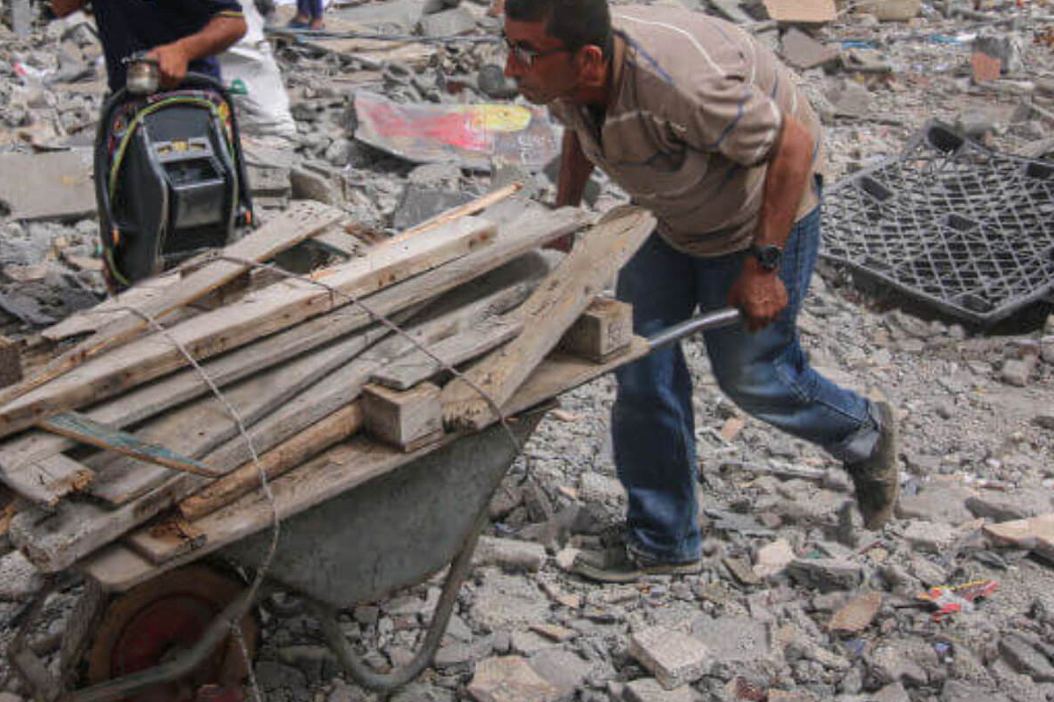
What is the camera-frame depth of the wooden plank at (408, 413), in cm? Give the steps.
Edge pixels: (361, 413), (441, 413)
Physical size across the line of sight ≈ 15.8 cm
Size in the image = 441 - 361 = 80 px
Focal length ≈ 1260 px
Distance from the camera = focal length * physical size / size in the image = 1260 * 15.8 / 80 = 248.8 cm
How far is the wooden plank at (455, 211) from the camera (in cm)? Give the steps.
Edge pixels: (400, 232), (522, 189)
Physical size across the line of sight ≈ 34.2 cm
Size in the image = sqrt((522 - 400)^2 + (232 - 189)^2) = 129 px
Distance from the camera = focal length * physical size / size in the image = 1260 * 34.2 / 129 = 334.0 cm
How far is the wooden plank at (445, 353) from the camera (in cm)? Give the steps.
Edge pixels: (373, 384), (522, 321)
Physical size across the line of sight ≈ 33.8 cm
Size in the image = sqrt((522 - 373)^2 + (384 - 321)^2) = 162 px
Distance from the camera = focal length * physical size / size in the image = 1260 * 33.8 / 162 = 262.9 cm
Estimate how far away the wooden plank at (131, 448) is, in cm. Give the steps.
Edge pixels: (47, 417), (220, 475)
Physical size across the line of sight ≈ 32.7 cm
Size in the image = sqrt((220 - 47)^2 + (475 - 417)^2) = 182 px
Distance from the camera = focal length * physical size / size in the image = 1260 * 32.7 / 182 = 226.4 cm
